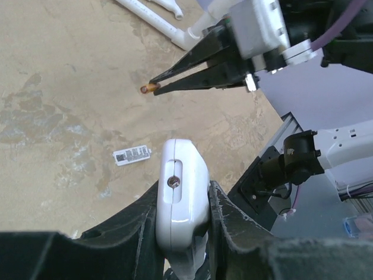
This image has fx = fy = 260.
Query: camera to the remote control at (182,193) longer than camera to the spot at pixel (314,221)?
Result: No
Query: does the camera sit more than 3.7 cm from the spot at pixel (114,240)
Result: Yes
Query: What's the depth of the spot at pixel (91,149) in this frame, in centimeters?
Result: 37.9 cm
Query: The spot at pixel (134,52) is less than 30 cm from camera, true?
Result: No
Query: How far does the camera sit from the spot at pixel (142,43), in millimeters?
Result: 534 mm
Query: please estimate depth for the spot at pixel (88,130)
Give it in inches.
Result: 15.3 in
